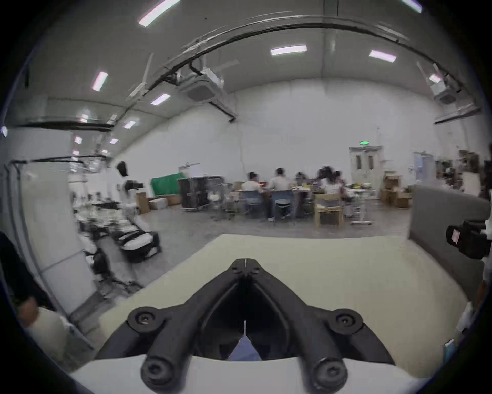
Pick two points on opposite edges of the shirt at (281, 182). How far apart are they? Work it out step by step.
Real size ≈ 48.1 cm
Edges: (268, 183), (290, 182)
Size in pixels = √((290 - 268)² + (183 - 182)²) = 22 px
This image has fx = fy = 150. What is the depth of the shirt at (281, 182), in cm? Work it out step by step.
Distance from the camera = focal length × real size / size in pixels = 150 × 48.1 / 22 = 328.0 cm
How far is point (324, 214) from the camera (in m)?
3.605
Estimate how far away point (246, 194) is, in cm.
361.2
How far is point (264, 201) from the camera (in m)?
3.600
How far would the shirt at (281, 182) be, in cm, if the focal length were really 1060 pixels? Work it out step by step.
Distance from the camera = focal length × real size / size in pixels = 1060 × 48.1 / 22 = 2317.5 cm
